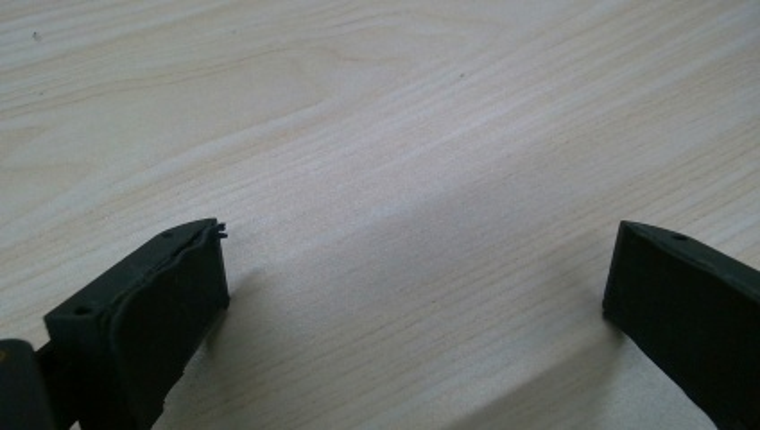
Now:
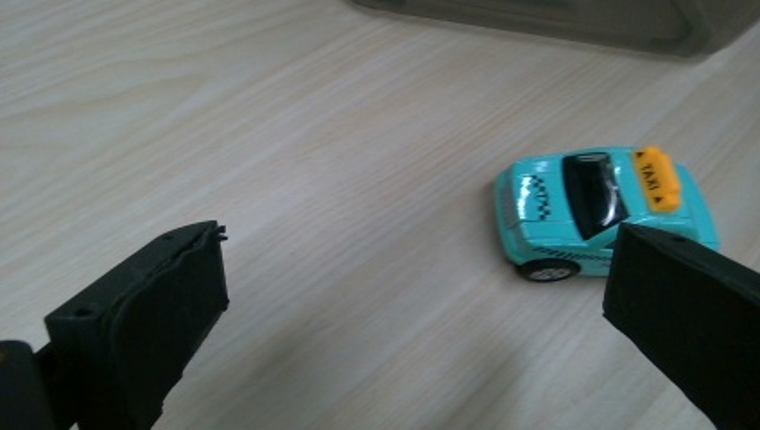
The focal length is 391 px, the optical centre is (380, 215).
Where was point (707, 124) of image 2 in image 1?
out of view
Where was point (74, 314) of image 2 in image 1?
on the gripper
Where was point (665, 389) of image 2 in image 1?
out of view
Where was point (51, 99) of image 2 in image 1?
out of view
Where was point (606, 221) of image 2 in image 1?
out of view
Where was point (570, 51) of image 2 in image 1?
out of view
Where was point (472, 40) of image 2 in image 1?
out of view
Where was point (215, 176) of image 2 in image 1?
[665, 71]
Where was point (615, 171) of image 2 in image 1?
out of view
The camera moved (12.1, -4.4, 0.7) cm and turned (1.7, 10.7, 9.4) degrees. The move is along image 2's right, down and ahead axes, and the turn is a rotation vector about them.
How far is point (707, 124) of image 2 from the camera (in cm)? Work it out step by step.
Match in image 1: out of view, so can't triangulate
Depth ≈ 17.2 cm
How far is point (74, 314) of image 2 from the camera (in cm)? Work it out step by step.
Match in image 1: it moves with the camera, so can't triangulate
Depth ≈ 5.4 cm
